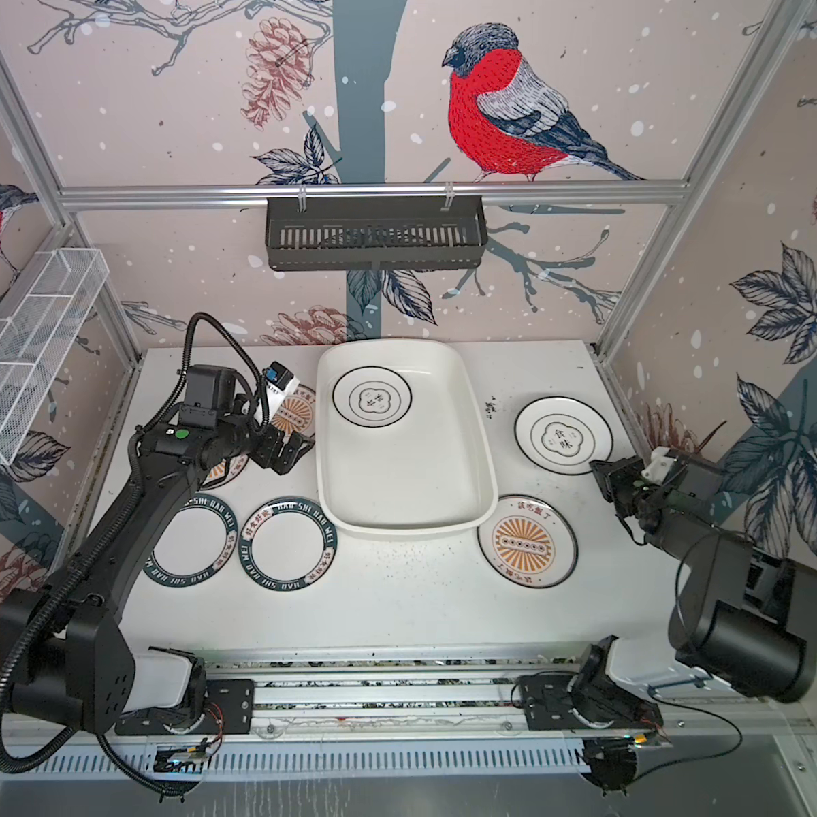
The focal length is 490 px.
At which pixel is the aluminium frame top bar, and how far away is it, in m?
(614, 192), 0.940 m
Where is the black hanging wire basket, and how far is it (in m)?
(301, 234), 0.956 m
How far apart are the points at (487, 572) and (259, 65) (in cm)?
94.7
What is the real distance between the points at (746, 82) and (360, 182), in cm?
64.1
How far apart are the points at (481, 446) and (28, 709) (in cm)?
77.6
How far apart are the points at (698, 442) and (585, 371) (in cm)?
30.9
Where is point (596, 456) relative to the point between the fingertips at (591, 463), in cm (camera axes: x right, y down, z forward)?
1.3, -1.2, 0.7
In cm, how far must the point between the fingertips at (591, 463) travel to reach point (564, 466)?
5.0
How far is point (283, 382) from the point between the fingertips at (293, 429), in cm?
13.7
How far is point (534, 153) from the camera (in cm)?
91.5
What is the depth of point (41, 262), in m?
0.89
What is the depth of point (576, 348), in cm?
123.3
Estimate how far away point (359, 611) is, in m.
0.85
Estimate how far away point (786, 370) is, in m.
0.72
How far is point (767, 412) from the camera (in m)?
0.77
